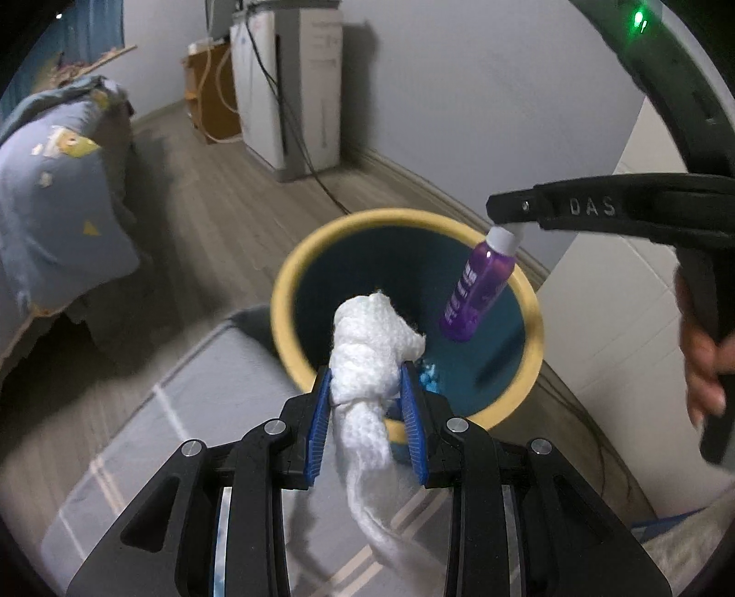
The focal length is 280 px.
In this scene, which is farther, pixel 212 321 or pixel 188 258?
pixel 188 258

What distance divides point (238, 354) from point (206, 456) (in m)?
0.193

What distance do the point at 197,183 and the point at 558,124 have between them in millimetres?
1095

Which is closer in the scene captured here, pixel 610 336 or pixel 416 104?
pixel 610 336

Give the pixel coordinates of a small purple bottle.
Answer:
[478, 290]

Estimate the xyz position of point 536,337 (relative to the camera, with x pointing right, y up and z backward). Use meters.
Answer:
(0.160, -0.032, -0.234)

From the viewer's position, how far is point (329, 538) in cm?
15.8

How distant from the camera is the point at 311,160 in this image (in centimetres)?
81.9

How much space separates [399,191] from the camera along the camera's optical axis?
81.9cm

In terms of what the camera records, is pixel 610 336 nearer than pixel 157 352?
Yes

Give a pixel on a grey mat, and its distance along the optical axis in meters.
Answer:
(152, 441), 0.181 meters

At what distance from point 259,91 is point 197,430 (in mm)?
861

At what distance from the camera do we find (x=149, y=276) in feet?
1.890

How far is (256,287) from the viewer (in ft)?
1.902

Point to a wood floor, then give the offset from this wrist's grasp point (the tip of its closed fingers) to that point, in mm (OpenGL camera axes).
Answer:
(221, 221), offset (-420, 271, -576)

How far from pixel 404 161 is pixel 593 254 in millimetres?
594

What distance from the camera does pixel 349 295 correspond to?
363 mm

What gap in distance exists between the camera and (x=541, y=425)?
43.0 cm

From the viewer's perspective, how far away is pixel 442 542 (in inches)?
6.17

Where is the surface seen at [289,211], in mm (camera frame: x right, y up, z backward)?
(-220, 255, -737)
